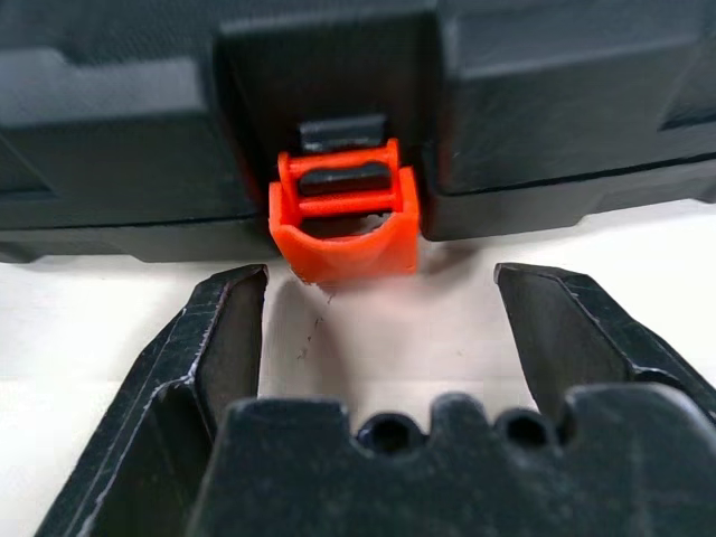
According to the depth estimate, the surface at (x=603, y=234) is 0.110 m from the camera.
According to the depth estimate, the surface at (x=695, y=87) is 0.070 m from the camera.
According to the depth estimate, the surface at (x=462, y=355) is 0.105 m from the camera.
